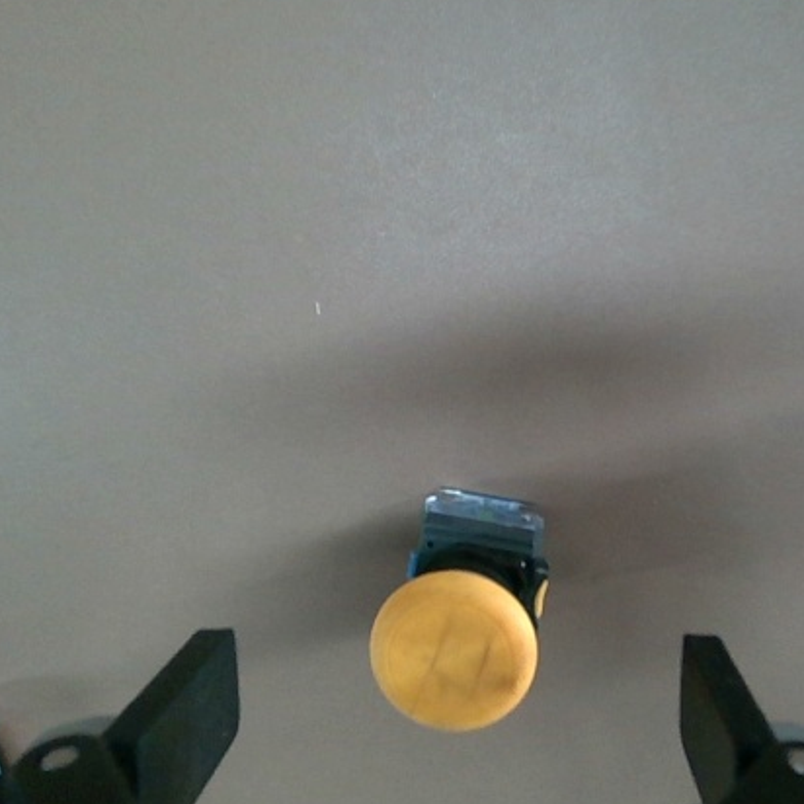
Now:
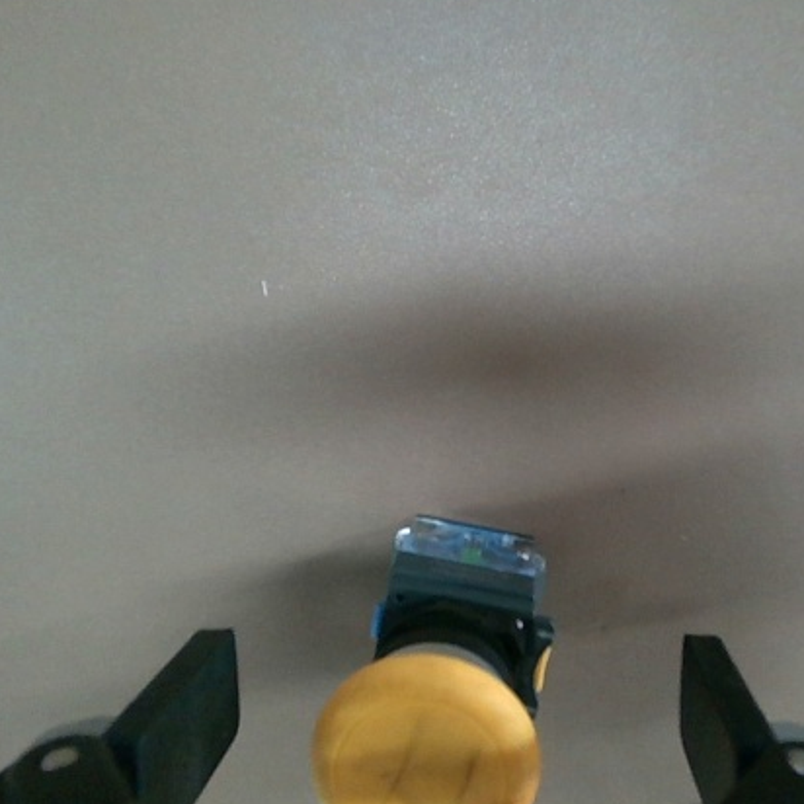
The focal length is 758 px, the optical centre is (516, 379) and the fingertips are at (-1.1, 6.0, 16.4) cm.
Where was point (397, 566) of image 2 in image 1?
[427, 523]
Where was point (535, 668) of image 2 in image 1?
[535, 596]
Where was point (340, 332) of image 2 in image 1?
[378, 342]
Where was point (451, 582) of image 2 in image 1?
[469, 533]
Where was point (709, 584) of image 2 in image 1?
[679, 542]
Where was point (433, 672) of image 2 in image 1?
[458, 583]
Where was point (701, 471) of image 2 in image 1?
[670, 450]
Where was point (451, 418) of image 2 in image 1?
[467, 409]
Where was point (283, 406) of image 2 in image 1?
[333, 402]
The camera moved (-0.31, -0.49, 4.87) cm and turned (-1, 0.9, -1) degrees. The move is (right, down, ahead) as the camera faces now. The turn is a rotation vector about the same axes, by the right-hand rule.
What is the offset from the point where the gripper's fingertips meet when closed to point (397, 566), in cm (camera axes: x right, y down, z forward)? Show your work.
Match in image 1: (427, 523)
Lens distortion: small
Corrected for the turn = (427, 523) rotated by (1, -0.9, 1) degrees = (413, 508)
Shift in y = 508 − 566 = -58 px
Pixels from centre = 508 − 379 = 129 px
Depth = (focal length × move down − pixels from centre × move ahead) ÷ shift = (758 × (-0.49) − 129 × 4.87) ÷ (-58) = (-371.42 − 628.23) ÷ (-58) = -999.65 ÷ (-58) = 17.2 cm
Right of the camera = (x − centre x) × depth ÷ focal length = (397 − 516) × 17.2 ÷ 758 = -2.7 cm
Down from the camera = (y − centre y) × depth ÷ focal length = (566 − 379) × 17.2 ÷ 758 = 4.2 cm
Offset = (right, down, depth) − fingertips = (-2.7, 4.2, 17.2) − (-1.1, 6.0, 16.4) = (-1.6, -1.8, 0.8) cm
Between the fingers? maybe
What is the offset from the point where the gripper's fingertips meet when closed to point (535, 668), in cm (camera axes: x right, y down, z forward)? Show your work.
Match in image 1: (535, 596)
Lens distortion: small
Corrected for the turn = (535, 596) rotated by (1, -0.9, 1) degrees = (519, 582)
Shift in y = 582 − 668 = -86 px
Pixels from centre = 582 − 379 = 203 px
Depth = (focal length × move down − pixels from centre × move ahead) ÷ shift = (758 × (-0.49) − 203 × 4.87) ÷ (-86) = (-371.42 − 988.61) ÷ (-86) = -1360.03 ÷ (-86) = 15.8 cm
Right of the camera = (x − centre x) × depth ÷ focal length = (535 − 516) × 15.8 ÷ 758 = 0.4 cm
Down from the camera = (y − centre y) × depth ÷ focal length = (668 − 379) × 15.8 ÷ 758 = 6.0 cm
Offset = (right, down, depth) − fingertips = (0.4, 6.0, 15.8) − (-1.1, 6.0, 16.4) = (1.5, 0.0, -0.6) cm
Between the fingers? yes
